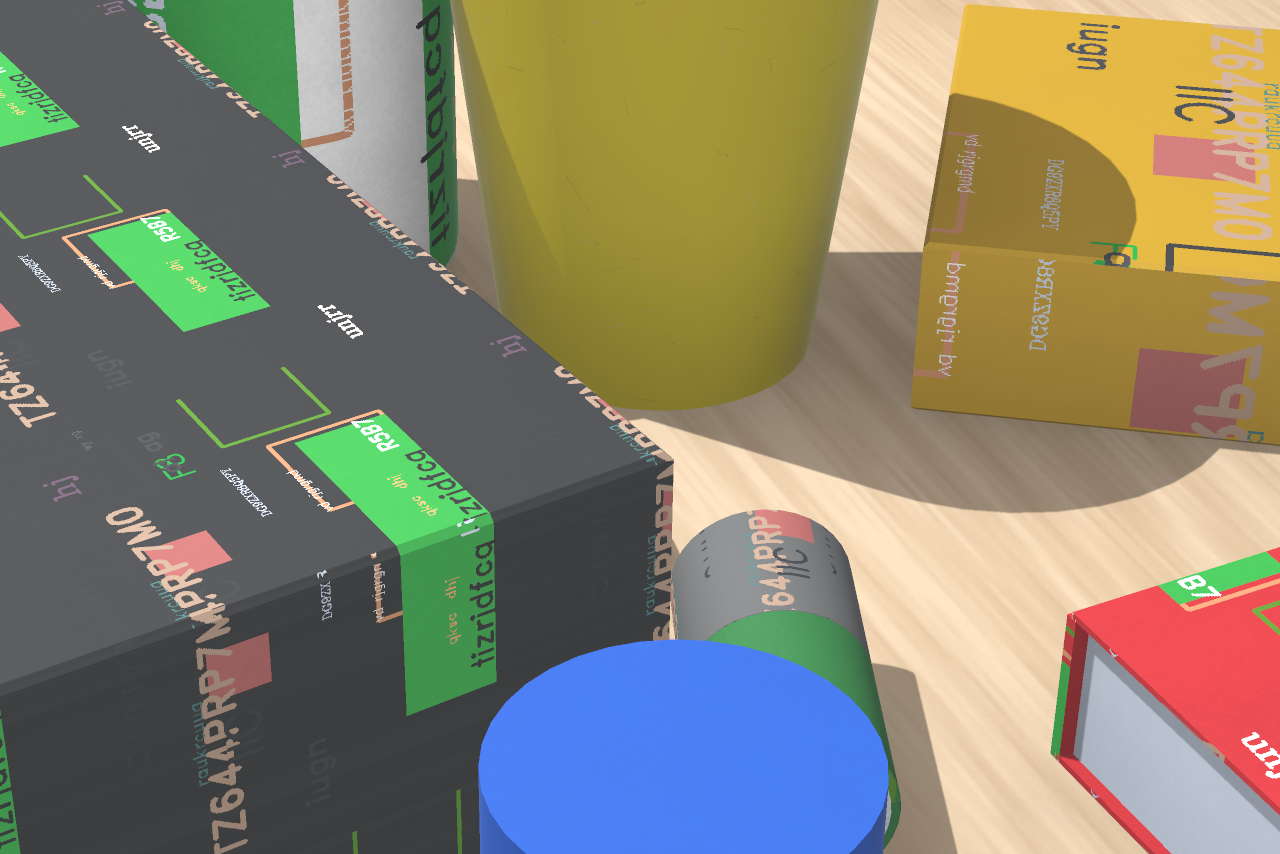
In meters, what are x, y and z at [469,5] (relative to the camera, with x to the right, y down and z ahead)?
(-0.026, -0.065, 0.426)

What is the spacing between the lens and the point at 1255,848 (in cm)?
34.6

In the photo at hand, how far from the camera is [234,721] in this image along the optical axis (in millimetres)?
279

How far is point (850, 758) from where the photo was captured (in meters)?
0.203

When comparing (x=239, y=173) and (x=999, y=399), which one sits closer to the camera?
(x=239, y=173)

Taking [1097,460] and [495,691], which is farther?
[1097,460]

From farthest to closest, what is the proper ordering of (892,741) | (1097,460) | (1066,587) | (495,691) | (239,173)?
(1097,460) → (1066,587) → (892,741) → (239,173) → (495,691)

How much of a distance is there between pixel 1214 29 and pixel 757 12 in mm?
133

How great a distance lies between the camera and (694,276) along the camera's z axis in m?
0.438

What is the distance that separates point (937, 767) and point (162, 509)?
0.445 ft

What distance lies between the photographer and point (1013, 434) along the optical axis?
1.478 ft

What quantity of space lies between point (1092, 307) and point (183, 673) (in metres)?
0.209

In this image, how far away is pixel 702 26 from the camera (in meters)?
0.409

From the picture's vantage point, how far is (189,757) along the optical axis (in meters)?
0.278

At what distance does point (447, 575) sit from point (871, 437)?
17.4 cm

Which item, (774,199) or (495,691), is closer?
(495,691)

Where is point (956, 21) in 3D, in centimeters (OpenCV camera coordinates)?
(6.7, -8.6, 58.6)

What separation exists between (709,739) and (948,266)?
0.803ft

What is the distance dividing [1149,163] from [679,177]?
8.8 centimetres

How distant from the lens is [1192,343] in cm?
44.0

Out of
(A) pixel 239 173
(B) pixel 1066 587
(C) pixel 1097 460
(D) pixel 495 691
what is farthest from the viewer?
(C) pixel 1097 460

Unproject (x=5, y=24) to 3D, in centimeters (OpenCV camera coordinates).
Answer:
(-8.8, -5.6, 38.5)

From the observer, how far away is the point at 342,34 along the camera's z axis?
1.440 ft
